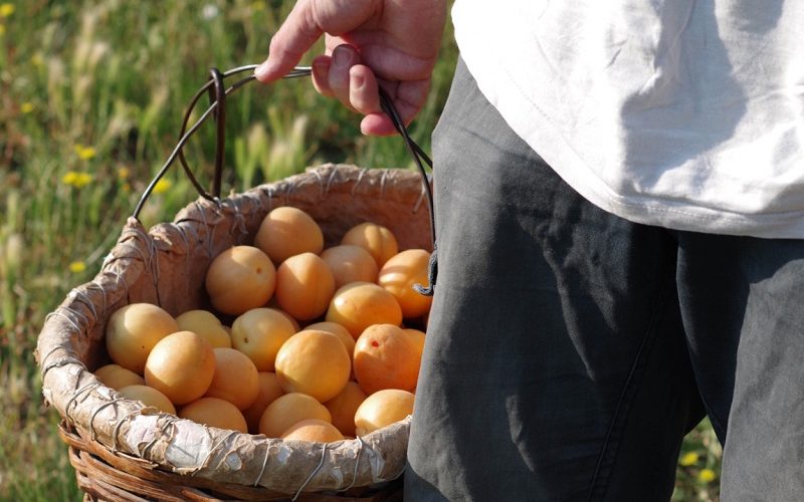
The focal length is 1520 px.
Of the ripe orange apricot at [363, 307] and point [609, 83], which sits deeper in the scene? The ripe orange apricot at [363, 307]
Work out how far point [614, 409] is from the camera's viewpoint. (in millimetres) About 770 millimetres
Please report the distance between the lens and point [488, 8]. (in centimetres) About 72.0 centimetres
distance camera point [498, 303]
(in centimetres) About 75.5 centimetres
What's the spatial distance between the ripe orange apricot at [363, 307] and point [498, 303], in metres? About 0.261 metres
